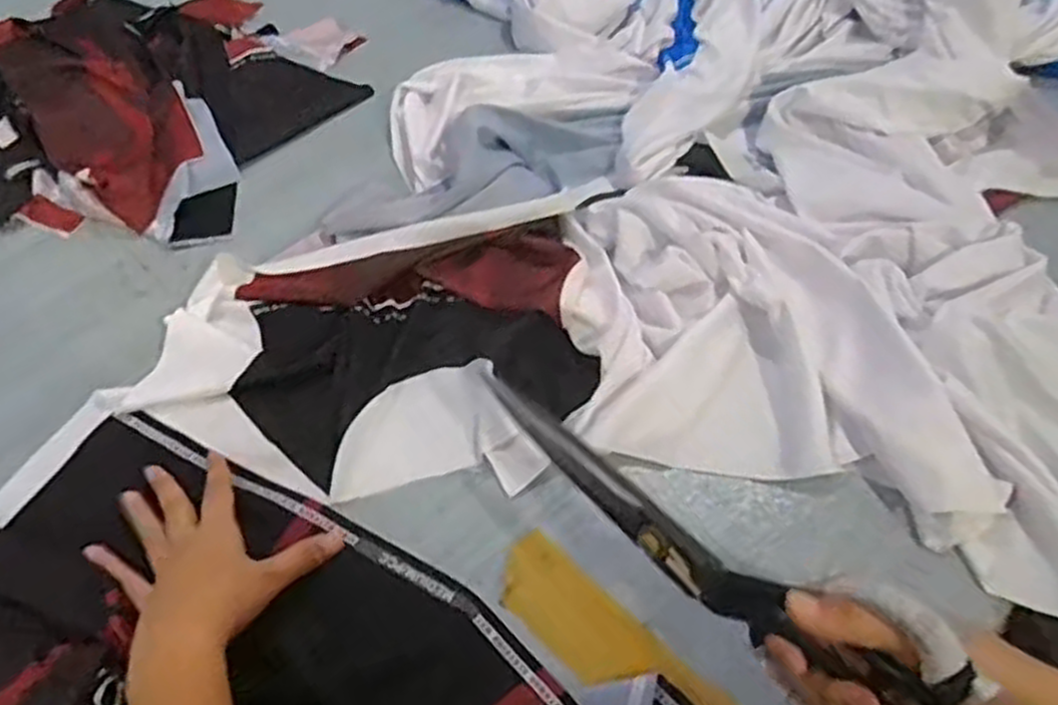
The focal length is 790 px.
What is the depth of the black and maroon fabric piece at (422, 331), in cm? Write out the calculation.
Edge pixels: (233, 401), (568, 333)
Physical span: about 24.8 cm
Span in pixels = sqrt((568 - 233)^2 + (401 - 333)^2) = 342 px
Distance from the camera = focal length * physical span / span in pixels = 790 * 24.8 / 342 = 57.3 cm
